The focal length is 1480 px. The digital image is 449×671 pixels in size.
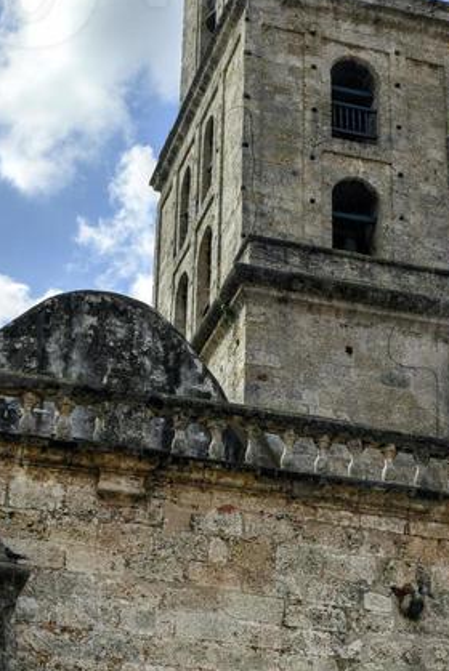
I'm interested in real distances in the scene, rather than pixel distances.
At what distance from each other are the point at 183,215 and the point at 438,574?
11498 mm

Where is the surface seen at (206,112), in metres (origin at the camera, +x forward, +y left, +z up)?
(21.65, 0.26, 3.24)

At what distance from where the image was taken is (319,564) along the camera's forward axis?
11.4 m

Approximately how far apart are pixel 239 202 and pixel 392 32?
394cm

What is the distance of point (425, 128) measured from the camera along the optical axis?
2023 cm

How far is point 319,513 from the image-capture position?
11.6 meters

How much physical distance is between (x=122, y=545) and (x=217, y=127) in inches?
429

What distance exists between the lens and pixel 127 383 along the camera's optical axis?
13.1m

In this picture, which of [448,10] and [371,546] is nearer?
[371,546]

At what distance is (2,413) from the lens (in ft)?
36.6

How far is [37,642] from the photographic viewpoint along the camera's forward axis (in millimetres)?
10449

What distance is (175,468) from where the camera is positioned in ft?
37.0

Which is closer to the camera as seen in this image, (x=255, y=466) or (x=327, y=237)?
(x=255, y=466)

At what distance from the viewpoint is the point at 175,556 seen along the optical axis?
11055 mm

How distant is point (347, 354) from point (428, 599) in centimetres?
663

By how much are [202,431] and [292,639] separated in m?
1.76

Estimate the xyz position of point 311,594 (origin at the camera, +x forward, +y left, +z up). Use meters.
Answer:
(11.26, -0.67, -1.99)

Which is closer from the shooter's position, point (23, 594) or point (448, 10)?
point (23, 594)

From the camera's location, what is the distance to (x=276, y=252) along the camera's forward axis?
18.3 m

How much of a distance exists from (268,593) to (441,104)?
36.1 ft

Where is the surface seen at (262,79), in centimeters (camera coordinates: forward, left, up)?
(1982, -51, 342)
